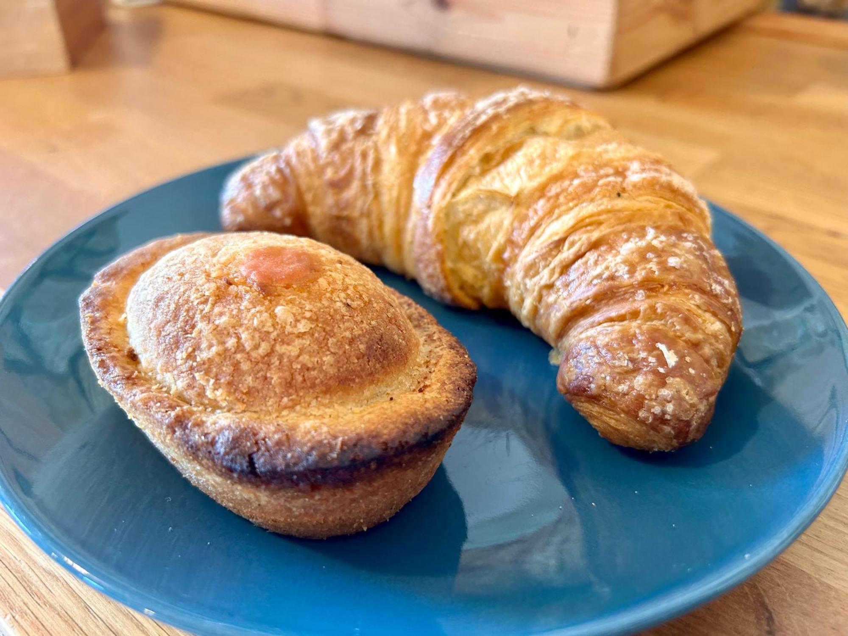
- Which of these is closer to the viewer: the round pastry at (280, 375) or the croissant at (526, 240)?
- Going with the round pastry.
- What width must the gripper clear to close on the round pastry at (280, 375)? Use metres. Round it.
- 0.06 m, roughly.
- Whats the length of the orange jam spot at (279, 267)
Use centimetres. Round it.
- That's around 2 cm.
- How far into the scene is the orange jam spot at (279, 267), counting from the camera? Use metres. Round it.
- Looks like 0.24 m.
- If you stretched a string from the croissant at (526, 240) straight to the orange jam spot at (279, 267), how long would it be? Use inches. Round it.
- Roughly 3 in.
